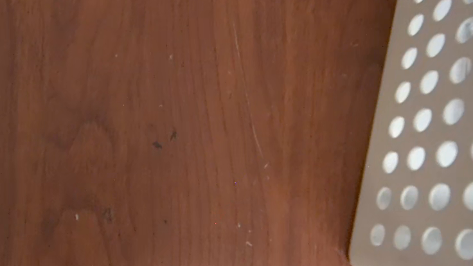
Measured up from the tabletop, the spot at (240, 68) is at 0.000m.
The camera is 0.183m above the tabletop.
